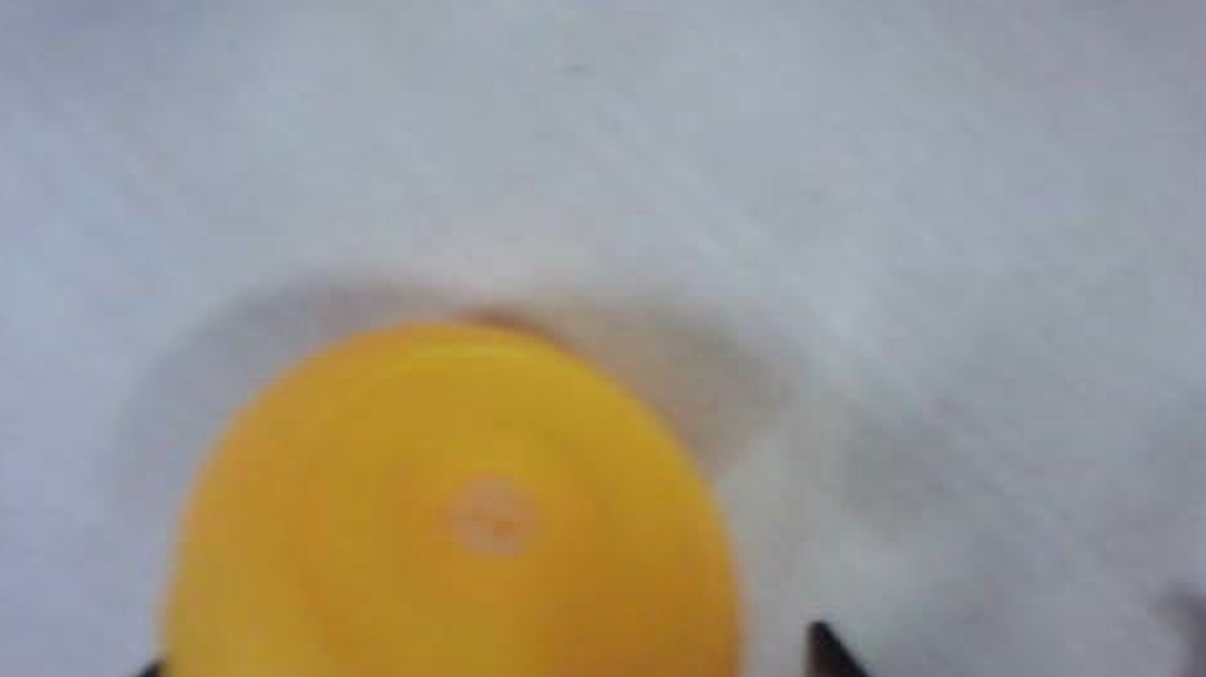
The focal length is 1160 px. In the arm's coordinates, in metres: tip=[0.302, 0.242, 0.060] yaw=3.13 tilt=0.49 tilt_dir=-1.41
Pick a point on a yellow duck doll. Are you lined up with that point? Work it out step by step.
Yellow duck doll: at (456, 563)
Going straight down, the gripper lands at: (521, 642)
Error right in the picture ≈ -0.004 m
Error up in the picture ≈ 0.009 m
Picture right, in the arm's axes = (cos(yaw), sin(yaw)) = (cos(3.13), sin(3.13)) = (-1.000, 0.012)
Picture up, in the arm's axes = (-sin(yaw), cos(yaw)) = (-0.012, -1.000)
Move = error right × picture right + error up × picture up = -0.004 × (-1.000, 0.012) + 0.009 × (-0.012, -1.000) = (0.004, -0.009) m
Target = tip + move = (0.302, 0.242) + (0.004, -0.009) = (0.306, 0.233) m
Distance to move = √(0.004² + (-0.009)²) = 0.010 m
Lined up (within 0.02 m)? 0.010 < 0.02, so yes
